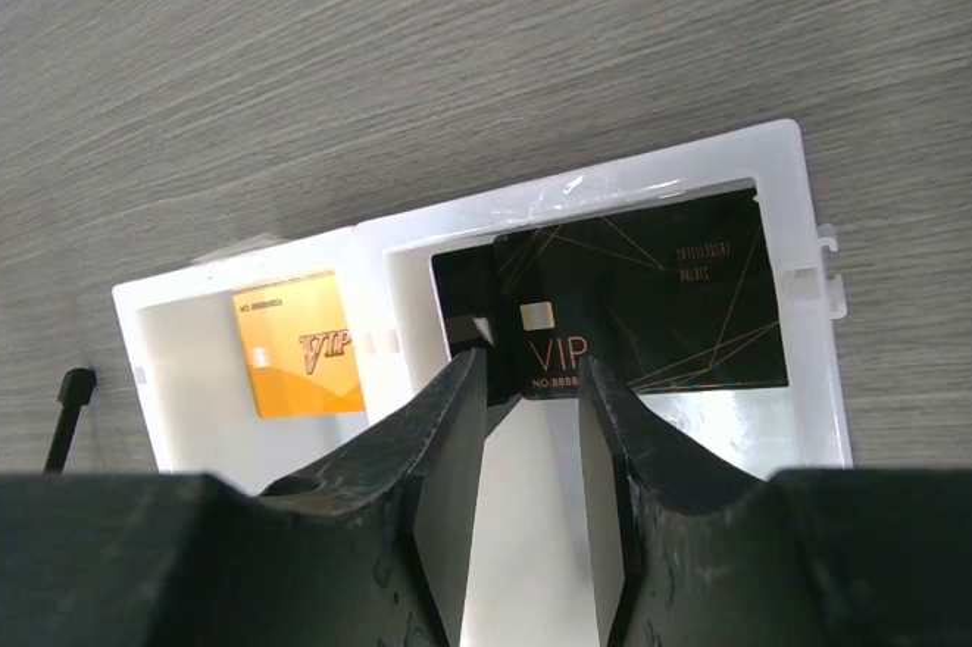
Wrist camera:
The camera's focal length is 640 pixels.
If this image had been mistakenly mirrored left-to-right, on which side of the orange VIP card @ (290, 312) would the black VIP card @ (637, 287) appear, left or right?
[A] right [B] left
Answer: B
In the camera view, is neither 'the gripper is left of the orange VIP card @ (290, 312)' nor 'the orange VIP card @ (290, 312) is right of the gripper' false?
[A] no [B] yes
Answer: A
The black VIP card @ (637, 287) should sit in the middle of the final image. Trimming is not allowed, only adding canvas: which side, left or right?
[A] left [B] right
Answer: B
